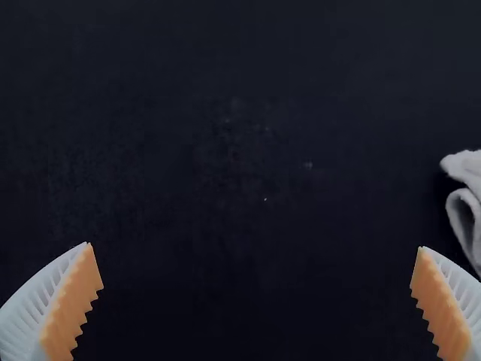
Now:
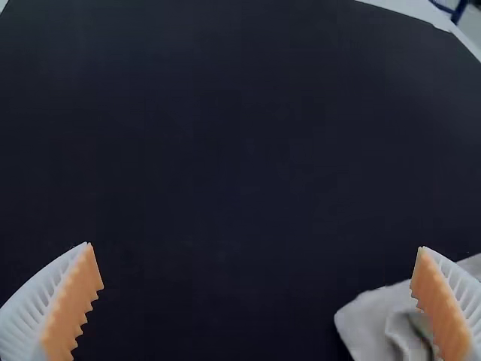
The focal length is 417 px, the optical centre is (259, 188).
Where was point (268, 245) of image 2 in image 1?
[319, 100]
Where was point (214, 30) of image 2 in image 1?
out of view
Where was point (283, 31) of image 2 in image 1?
out of view
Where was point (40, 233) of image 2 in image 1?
[40, 119]
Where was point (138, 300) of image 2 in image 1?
[167, 179]
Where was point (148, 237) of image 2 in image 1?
[174, 101]
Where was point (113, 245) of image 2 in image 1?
[131, 116]
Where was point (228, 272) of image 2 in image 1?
[276, 133]
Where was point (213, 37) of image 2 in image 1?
out of view
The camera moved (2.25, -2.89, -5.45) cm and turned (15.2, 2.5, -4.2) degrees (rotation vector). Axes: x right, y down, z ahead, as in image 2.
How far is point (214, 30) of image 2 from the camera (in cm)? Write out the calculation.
Match in image 1: out of view, so can't triangulate
Depth by eye ≈ 52.9 cm
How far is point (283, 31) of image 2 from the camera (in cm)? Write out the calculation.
Match in image 1: out of view, so can't triangulate
Depth by eye ≈ 57.9 cm
